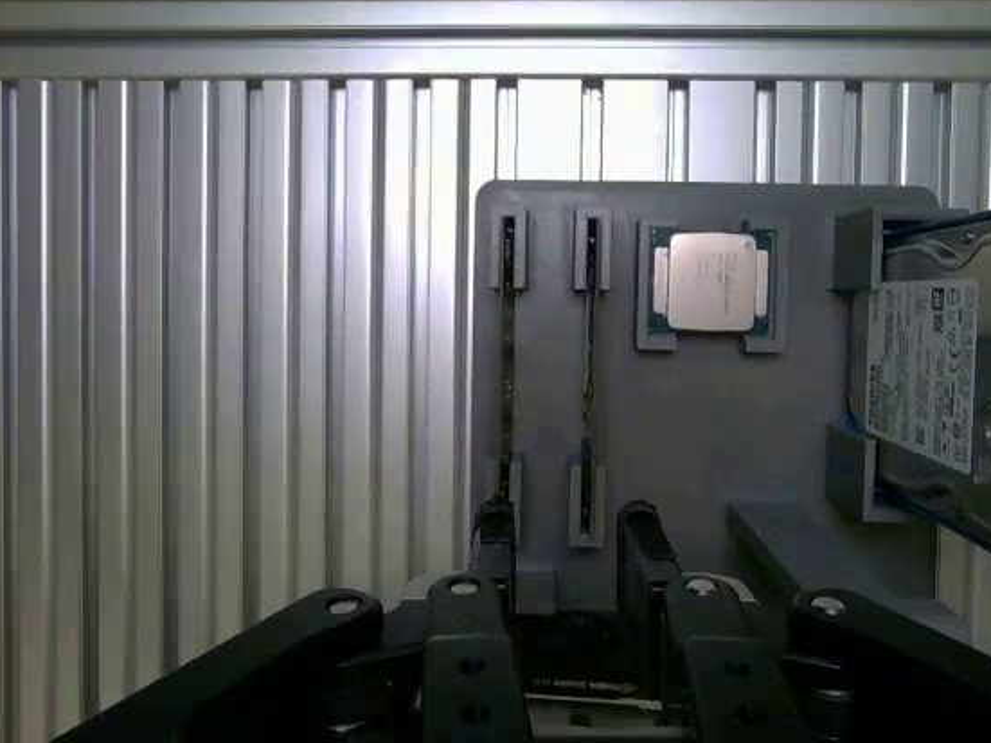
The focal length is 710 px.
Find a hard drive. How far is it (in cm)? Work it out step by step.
Position in the image: (966, 378)
Edge pixels: (967, 218), (967, 535)
Size in the image = 535 - 218 = 317 px
Actual size ≈ 10.3 cm
Distance from the camera = focal length · actual size / size in the image = 710 · 10.3 / 317 = 23.1 cm
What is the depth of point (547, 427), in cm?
32.1
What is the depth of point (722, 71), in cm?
32.3
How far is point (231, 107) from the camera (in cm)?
33.4
